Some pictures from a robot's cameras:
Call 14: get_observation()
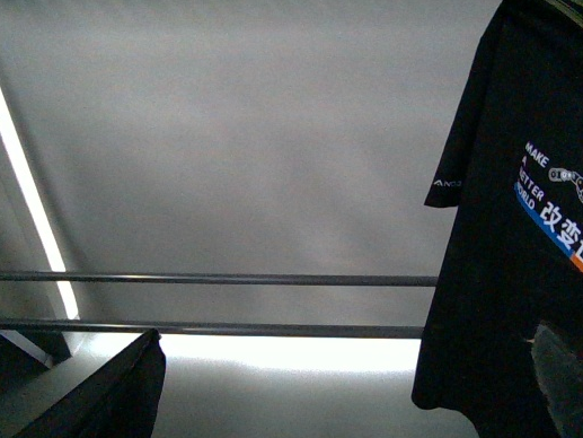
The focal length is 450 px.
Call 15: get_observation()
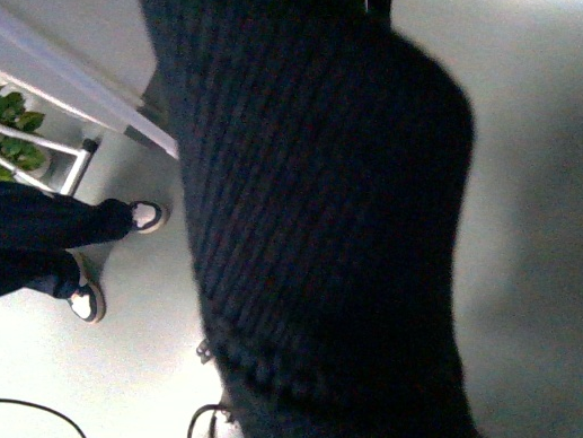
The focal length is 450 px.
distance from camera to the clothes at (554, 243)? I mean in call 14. Roughly 54.9 cm.
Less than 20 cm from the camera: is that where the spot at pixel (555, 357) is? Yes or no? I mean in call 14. Yes.
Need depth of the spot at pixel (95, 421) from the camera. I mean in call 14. Roughly 7.2 cm.
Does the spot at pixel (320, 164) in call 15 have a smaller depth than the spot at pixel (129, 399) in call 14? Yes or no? Yes.
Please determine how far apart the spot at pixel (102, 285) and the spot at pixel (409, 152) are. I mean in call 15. Roughly 123.9 cm.
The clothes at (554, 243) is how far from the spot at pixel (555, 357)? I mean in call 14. Roughly 53.5 cm.
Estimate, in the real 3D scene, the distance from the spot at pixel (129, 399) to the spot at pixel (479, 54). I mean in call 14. Roughly 65.4 cm.
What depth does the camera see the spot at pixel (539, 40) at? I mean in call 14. Roughly 50.8 cm.
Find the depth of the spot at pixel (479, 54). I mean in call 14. Roughly 61.1 cm.
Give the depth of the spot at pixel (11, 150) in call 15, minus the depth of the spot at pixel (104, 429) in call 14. 114.0 cm.
